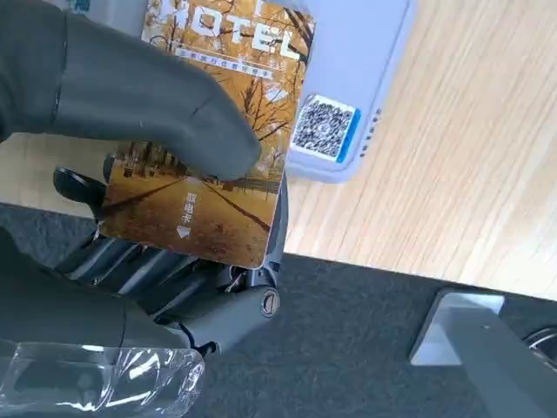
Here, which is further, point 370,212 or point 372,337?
point 372,337

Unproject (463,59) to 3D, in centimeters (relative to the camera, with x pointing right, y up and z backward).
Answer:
(9.2, 7.5, -19.7)

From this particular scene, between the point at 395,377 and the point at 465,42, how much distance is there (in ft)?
4.975

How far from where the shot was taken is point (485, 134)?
21.9 cm

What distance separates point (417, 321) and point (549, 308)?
0.621 metres

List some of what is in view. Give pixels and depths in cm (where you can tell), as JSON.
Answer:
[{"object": "sensor", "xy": [362, 78], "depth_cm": 15.2}, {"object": "card", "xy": [244, 216]}, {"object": "table", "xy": [501, 174], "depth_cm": 23.3}]

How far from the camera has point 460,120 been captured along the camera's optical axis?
21.1cm

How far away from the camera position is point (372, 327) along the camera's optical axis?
133.8 cm

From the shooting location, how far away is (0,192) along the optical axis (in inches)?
6.63

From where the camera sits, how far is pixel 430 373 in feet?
5.022

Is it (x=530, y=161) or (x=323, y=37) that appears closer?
(x=323, y=37)

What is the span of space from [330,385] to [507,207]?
4.295ft

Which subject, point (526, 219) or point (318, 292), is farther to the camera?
point (318, 292)

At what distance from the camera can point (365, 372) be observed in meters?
1.416

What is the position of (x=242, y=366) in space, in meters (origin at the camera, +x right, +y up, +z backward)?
(-0.122, -0.517, -1.227)

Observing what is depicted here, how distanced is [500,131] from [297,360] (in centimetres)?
121.0

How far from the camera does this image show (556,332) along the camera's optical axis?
5.419 feet

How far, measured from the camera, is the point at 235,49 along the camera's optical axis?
130mm
